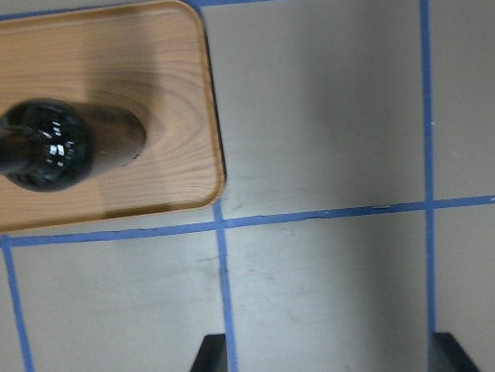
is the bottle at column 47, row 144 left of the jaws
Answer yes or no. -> Yes
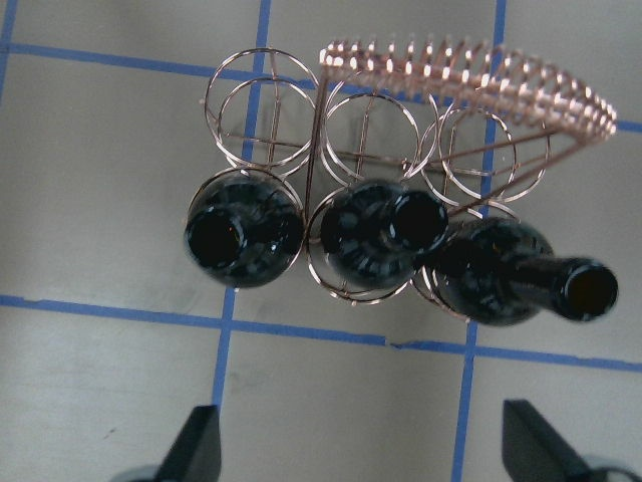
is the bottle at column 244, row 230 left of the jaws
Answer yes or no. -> Yes
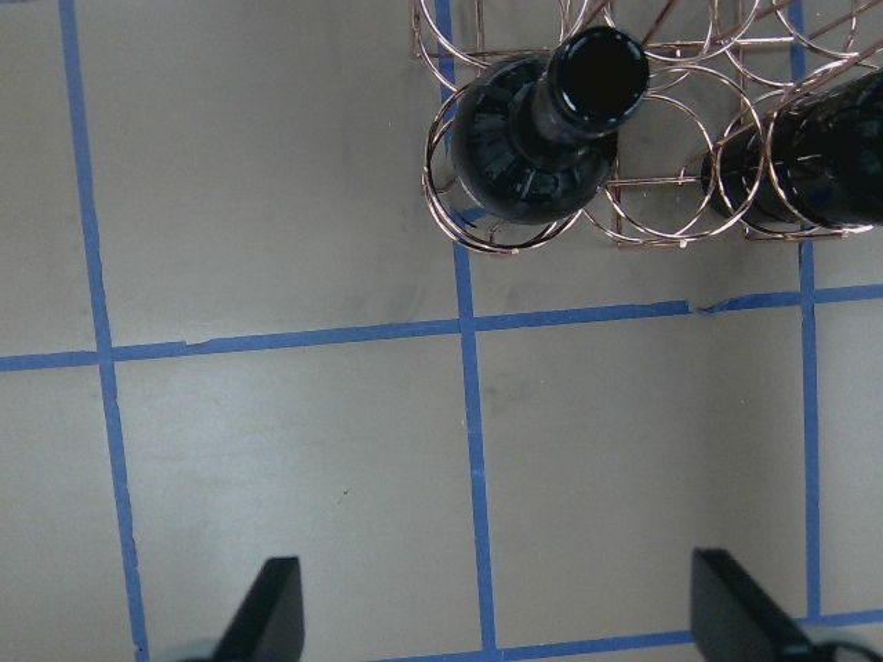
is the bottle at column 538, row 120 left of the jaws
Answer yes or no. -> No
